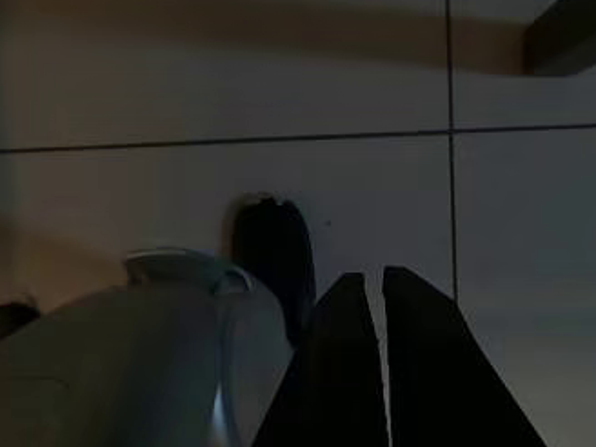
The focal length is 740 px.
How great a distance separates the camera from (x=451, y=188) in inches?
25.58

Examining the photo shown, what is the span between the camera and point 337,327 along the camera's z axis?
0.089 m

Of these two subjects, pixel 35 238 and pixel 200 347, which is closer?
pixel 200 347

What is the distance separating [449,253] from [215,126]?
0.790 ft

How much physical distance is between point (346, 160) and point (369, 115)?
0.046 metres

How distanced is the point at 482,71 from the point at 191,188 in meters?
0.281

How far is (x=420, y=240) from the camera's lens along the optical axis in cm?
65.4

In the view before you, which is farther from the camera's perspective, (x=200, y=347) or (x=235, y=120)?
(x=235, y=120)

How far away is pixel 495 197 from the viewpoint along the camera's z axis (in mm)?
648

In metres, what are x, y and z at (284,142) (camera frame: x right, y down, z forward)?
(-0.013, -0.074, 0.656)

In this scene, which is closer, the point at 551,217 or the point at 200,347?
the point at 200,347

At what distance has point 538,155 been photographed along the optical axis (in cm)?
64.4

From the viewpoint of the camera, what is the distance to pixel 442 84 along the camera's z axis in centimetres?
64.6

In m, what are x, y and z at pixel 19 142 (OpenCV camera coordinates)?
(-0.260, -0.076, 0.673)

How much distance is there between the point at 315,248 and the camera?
0.660 meters

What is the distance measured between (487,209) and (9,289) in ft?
1.467

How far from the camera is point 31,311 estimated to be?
26.59 inches

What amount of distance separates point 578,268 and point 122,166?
0.423 metres

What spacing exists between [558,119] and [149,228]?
0.381m

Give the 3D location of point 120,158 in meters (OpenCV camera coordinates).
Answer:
(-0.163, -0.060, 0.666)

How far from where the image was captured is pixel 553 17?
0.545 meters
